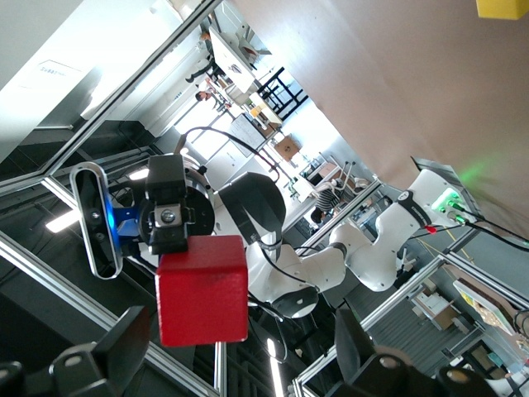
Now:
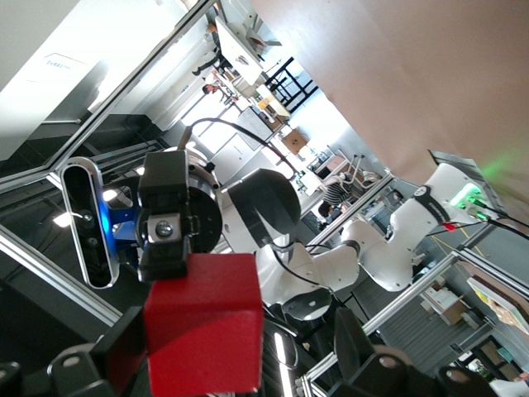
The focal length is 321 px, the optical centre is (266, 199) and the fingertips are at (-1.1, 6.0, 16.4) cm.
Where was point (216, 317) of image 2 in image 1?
[211, 278]
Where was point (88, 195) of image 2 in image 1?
[94, 196]
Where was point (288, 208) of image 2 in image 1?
[274, 208]
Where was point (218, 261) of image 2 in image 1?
[212, 241]
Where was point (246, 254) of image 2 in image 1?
[234, 236]
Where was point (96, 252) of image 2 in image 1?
[102, 246]
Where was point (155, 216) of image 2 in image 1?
[160, 206]
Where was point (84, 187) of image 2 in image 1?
[92, 188]
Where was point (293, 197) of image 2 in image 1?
[279, 197]
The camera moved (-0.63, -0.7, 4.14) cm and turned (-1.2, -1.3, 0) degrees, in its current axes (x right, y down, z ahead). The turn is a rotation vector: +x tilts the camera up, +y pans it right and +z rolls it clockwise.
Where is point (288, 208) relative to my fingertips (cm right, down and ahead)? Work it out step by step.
In image 1: (274, 208)
Lens distortion: small
With the camera's turn undone = (274, 208) rotated by (1.2, 1.3, 0) degrees = (281, 201)
Disparity in x = 281 - 288 = -7 px, too small to triangulate
Depth ≈ 41.0 cm
Right of the camera = (x - centre x) * depth / focal length = (288 - 266) * 41.0 / 321 = 2.8 cm
Down from the camera = (y - centre y) * depth / focal length = (208 - 199) * 41.0 / 321 = 1.1 cm
From the fingertips = (right, down, depth) - fingertips = (2.8, 1.1, 41.0) - (-1.1, 6.0, 16.4) = (3.9, -4.9, 24.6) cm
Would the fingertips close on that exact spot? no
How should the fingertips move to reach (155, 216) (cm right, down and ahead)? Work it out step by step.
In image 1: (160, 206)
Lens distortion: small, but there's too little parallax to triangulate reliably
Depth ≈ 17.0 cm
Right of the camera = (x - centre x) * depth / focal length = (155 - 266) * 17.0 / 321 = -5.9 cm
Down from the camera = (y - centre y) * depth / focal length = (216 - 199) * 17.0 / 321 = 0.9 cm
From the fingertips = (right, down, depth) - fingertips = (-5.9, 0.9, 17.0) - (-1.1, 6.0, 16.4) = (-4.8, -5.1, 0.6) cm
Would the fingertips close on that exact spot? no
